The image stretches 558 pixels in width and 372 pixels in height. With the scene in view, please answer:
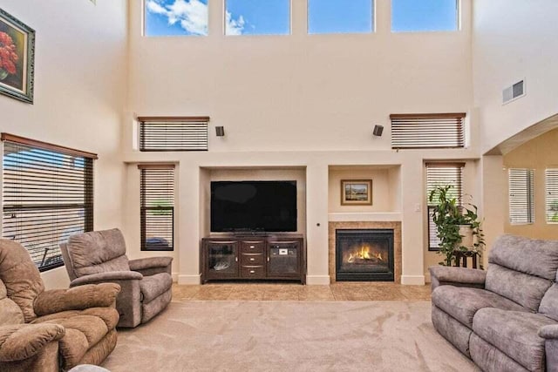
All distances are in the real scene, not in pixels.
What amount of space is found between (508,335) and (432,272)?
133 cm

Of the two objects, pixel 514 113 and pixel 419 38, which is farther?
pixel 419 38

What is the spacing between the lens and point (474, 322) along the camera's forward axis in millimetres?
2814

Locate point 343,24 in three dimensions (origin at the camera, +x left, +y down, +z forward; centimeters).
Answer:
(-109, -275, 605)

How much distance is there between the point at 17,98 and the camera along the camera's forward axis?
11.7 ft

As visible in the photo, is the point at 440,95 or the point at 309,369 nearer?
the point at 309,369

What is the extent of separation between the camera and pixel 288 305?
4.52 meters

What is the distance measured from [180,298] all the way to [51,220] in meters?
1.88

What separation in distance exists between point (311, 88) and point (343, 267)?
3011mm

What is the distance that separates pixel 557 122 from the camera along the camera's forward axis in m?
4.18

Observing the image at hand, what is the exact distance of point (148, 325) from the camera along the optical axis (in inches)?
148

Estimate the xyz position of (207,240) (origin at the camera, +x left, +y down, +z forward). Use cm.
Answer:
(115, 87, 575)

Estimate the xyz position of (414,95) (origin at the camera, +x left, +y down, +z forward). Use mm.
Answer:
(-2251, -1505, 5906)

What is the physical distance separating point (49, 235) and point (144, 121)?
8.42 feet

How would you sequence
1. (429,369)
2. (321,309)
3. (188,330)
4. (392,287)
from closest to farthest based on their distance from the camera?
(429,369), (188,330), (321,309), (392,287)

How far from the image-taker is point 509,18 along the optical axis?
483cm

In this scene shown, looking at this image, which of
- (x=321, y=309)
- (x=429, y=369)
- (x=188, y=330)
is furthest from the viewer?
(x=321, y=309)

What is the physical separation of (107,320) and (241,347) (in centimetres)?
117

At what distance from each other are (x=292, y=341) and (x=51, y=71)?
3.99 metres

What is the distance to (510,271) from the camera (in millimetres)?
3363

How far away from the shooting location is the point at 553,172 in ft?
21.7

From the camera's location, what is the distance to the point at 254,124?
596 cm

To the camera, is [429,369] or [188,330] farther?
[188,330]
